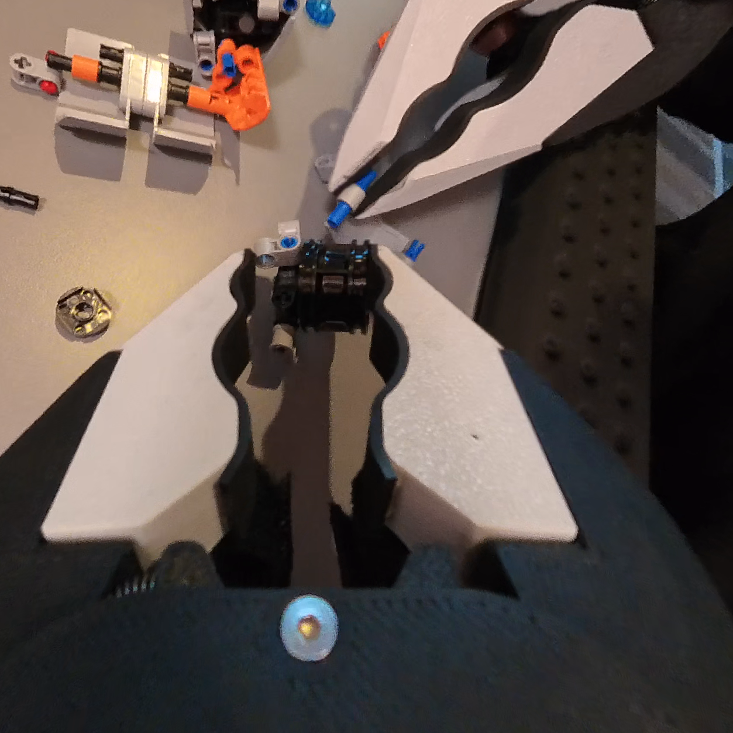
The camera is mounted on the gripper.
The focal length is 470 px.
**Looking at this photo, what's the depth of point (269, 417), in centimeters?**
That's 16.7 centimeters.

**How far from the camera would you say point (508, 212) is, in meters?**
About 0.239 meters.

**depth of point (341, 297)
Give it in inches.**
About 5.5 inches from the camera.

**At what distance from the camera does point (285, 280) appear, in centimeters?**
Somewhere near 14.0 centimeters.

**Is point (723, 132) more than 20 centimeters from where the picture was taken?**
yes

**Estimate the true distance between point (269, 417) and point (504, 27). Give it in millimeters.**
Approximately 168 millimeters.

